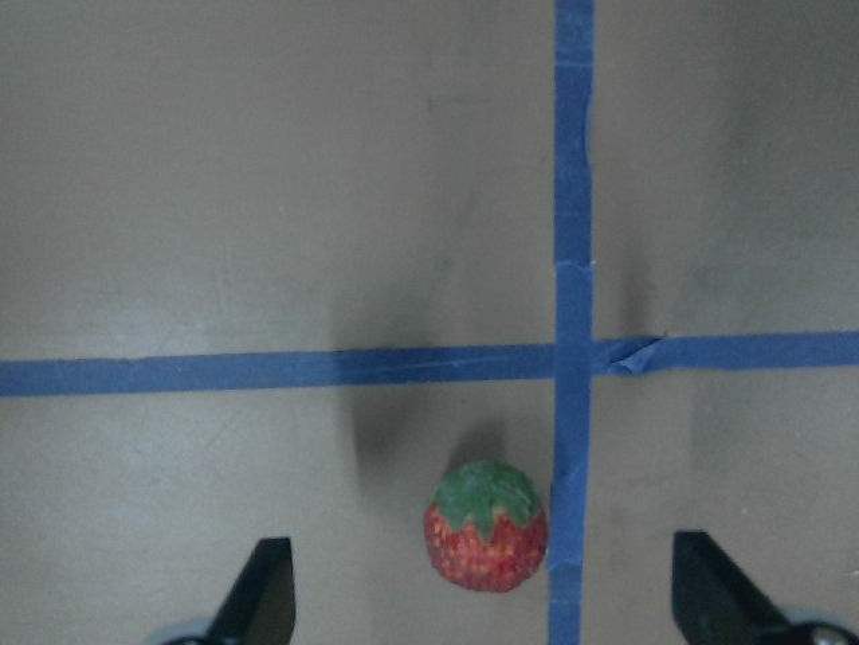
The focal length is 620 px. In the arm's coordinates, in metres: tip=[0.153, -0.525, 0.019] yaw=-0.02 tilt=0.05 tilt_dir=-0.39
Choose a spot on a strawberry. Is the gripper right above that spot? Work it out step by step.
Strawberry: pixel (485, 518)
Where the gripper would land: (478, 549)
Error right in the image ≈ 0.001 m
Error up in the image ≈ 0.013 m
Image right, in the arm's axes = (cos(yaw), sin(yaw)) = (cos(-0.02), sin(-0.02)) = (1.000, -0.020)
Image up, in the arm's axes = (-sin(yaw), cos(yaw)) = (0.020, 1.000)
Move = error right × image right + error up × image up = 0.001 × (1.000, -0.020) + 0.013 × (0.020, 1.000) = (0.001, 0.013) m
Target = tip + move = (0.153, -0.525) + (0.001, 0.013) = (0.154, -0.512) m
Distance to move = √(0.001² + 0.013²) = 0.013 m
Lined up (within 0.02 m)? 0.013 < 0.02, so yes
